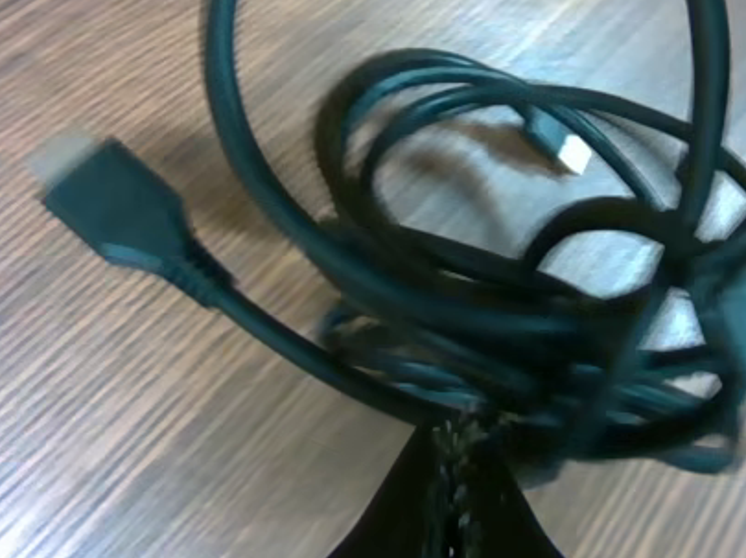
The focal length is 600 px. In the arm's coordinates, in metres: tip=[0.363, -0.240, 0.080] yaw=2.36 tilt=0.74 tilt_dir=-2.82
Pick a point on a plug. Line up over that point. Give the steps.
Plug: at (109, 197)
Spot straight below the gripper: (338, 401)
Gap right in the image ≈ -0.059 m
Gap up in the image ≈ 0.044 m
Image right, in the arm's axes = (cos(yaw), sin(yaw)) = (cos(2.36), sin(2.36)) = (-0.710, 0.704)
Image up, in the arm's axes = (-sin(yaw), cos(yaw)) = (-0.704, -0.710)
Move = gap right × image right + gap up × image up = -0.059 × (-0.710, 0.704) + 0.044 × (-0.704, -0.710) = (0.011, -0.073) m
Target = tip + move = (0.363, -0.240) + (0.011, -0.073) = (0.374, -0.313) m
Distance to move = √(0.011² + (-0.073)²) = 0.074 m
Lined up to begin with (within 0.02 m)? 0.074 ≥ 0.02, so no
